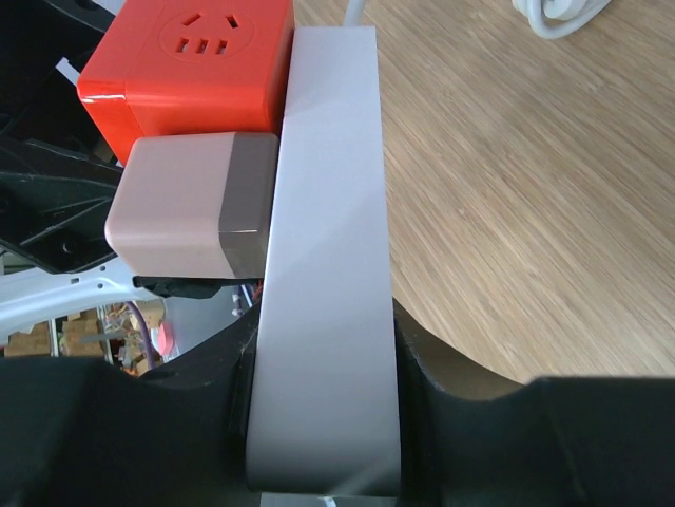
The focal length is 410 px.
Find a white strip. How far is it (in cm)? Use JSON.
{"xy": [322, 437], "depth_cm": 7.9}
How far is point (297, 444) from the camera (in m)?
0.079
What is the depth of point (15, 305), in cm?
41.4
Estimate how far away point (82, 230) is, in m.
0.173
